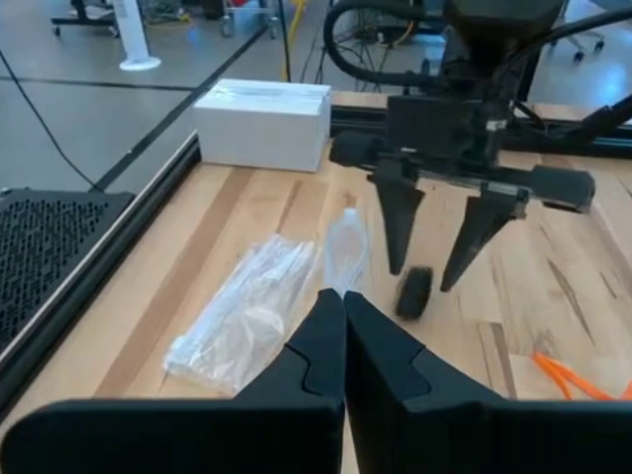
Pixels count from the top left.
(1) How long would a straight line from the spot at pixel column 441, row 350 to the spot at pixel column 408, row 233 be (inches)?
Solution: 4.0 inches
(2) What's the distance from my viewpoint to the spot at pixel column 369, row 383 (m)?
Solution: 0.077 metres
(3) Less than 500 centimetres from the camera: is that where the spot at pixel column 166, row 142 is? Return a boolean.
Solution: True
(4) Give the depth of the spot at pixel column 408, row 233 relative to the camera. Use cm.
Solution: 32.3 centimetres
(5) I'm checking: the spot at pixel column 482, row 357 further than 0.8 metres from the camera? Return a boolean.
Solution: False
